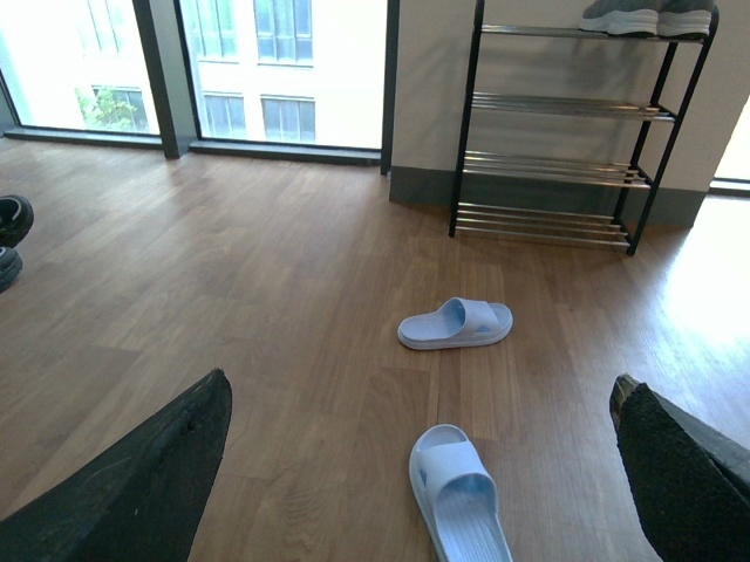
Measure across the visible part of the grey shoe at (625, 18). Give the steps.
True size ≈ 15.9 cm
Edge pixels: (583, 18), (658, 18)
Apparent size = 658 - 583 = 75 px
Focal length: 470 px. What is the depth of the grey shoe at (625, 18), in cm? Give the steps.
Depth = focal length × true size / apparent size = 470 × 15.9 / 75 = 99.6 cm
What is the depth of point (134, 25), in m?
1.84
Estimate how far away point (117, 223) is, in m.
1.37
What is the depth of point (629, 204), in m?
1.37
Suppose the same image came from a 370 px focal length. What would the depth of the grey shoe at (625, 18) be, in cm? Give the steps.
Depth = focal length × true size / apparent size = 370 × 15.9 / 75 = 78.4 cm
